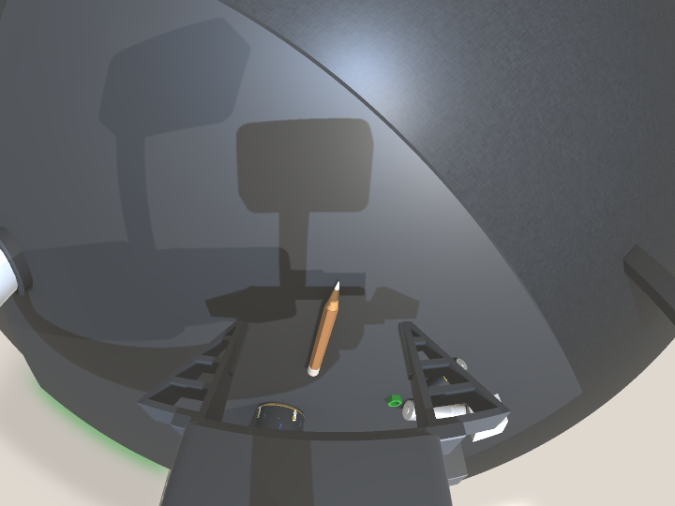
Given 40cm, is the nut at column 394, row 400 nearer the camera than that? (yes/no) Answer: Yes
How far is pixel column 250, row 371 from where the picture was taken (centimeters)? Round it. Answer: 22cm
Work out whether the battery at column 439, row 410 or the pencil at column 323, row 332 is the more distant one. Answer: The battery
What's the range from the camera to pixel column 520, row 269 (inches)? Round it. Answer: 35in
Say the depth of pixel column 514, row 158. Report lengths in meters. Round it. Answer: 0.68m
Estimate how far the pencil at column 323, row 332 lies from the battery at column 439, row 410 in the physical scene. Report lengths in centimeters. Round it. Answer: 16cm
